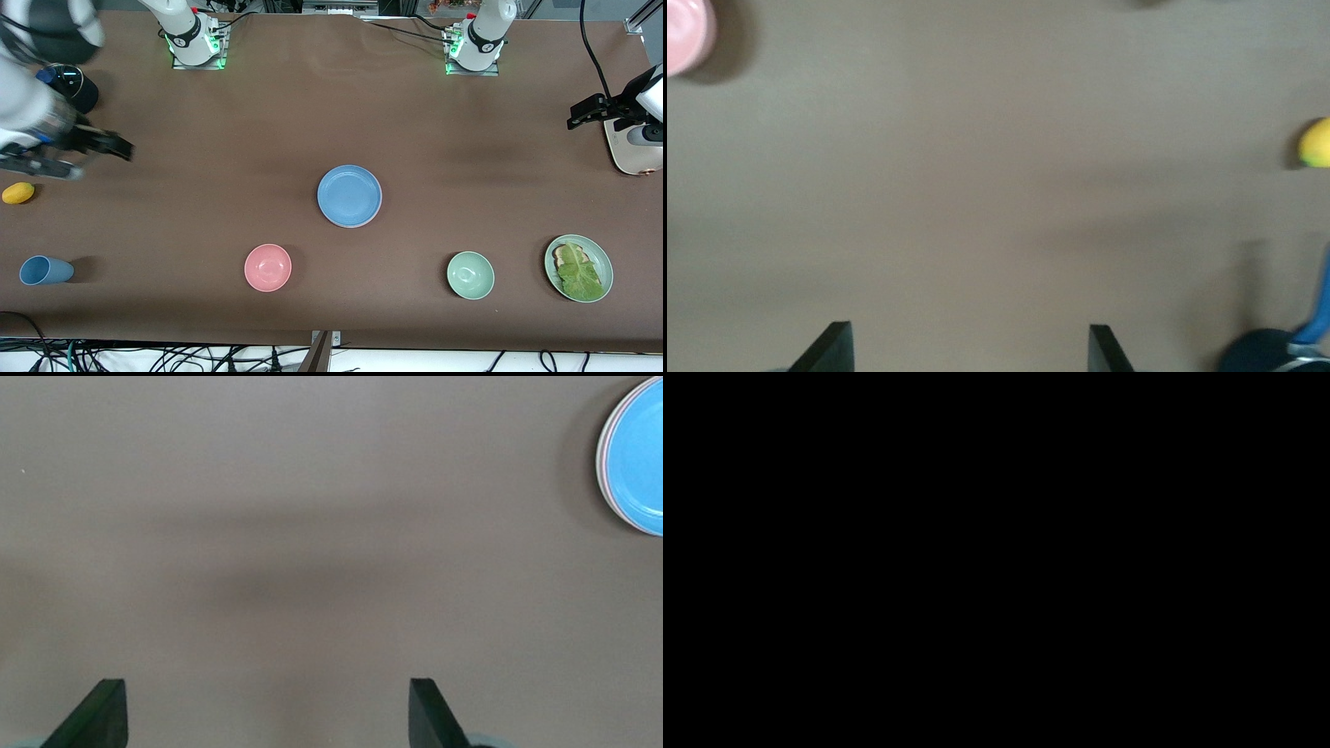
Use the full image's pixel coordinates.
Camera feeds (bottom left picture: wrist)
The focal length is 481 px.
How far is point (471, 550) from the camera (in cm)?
60.9
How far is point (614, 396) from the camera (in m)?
0.569
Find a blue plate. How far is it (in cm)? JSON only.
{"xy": [653, 448], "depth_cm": 57.2}
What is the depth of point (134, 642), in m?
0.636
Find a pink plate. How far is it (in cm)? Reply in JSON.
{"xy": [601, 461], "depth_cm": 56.6}
